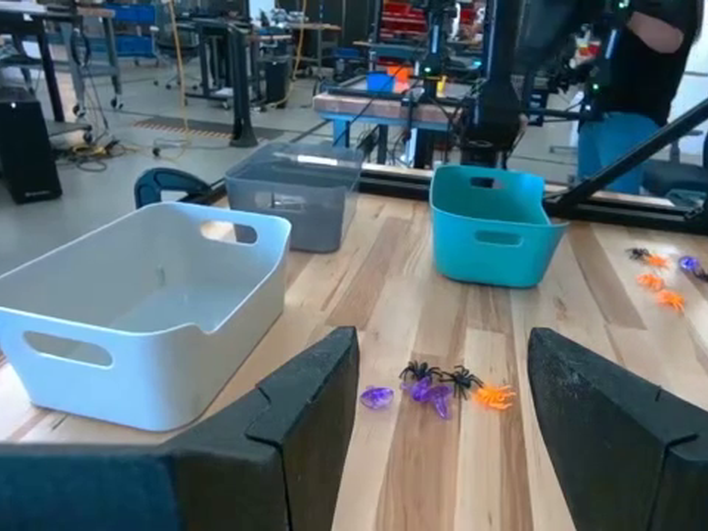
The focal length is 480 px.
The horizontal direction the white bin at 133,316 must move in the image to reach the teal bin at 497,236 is right.
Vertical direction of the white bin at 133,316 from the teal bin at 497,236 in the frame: down
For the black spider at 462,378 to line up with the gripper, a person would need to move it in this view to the left.
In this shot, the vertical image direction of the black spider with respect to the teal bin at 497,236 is down.
